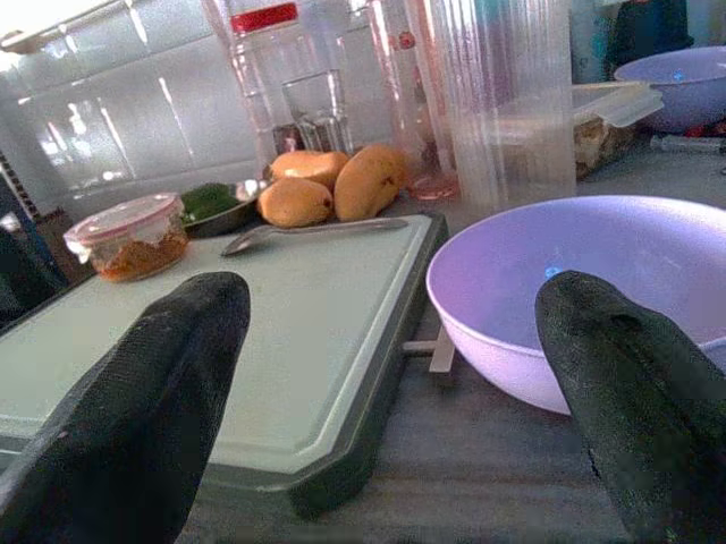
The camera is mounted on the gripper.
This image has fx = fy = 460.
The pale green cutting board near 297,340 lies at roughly 27 cm from the camera.
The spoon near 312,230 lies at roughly 41 cm from the camera.
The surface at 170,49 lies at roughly 81 cm from the camera.
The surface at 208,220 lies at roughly 52 cm from the camera.
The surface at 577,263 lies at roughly 25 cm from the camera.
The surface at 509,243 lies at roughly 25 cm from the camera.
